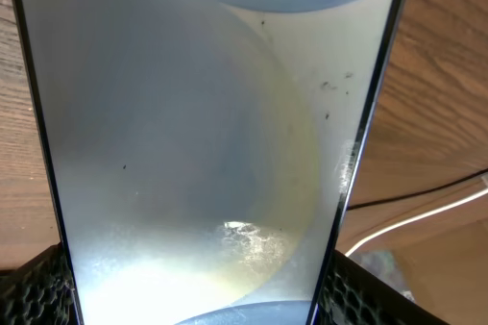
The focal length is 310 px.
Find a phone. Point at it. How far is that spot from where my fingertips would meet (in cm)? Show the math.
Where the fingertips would meet: at (197, 263), depth ≈ 9.5 cm
Phone: at (205, 78), depth ≈ 6.4 cm
Ahead = object depth − fingertip depth = 6.4 − 9.5 = -3.1 cm
Right of the fingertips ≈ 0.2 cm
Down from the fingertips ≈ -4.9 cm
Straight-line distance = √(ahead² + right² + down²) = √((-3.1)² + 0.2² + (-4.9)²) = 5.8 cm
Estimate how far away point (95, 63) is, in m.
0.064
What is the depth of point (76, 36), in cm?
6.2
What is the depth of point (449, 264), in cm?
71.2
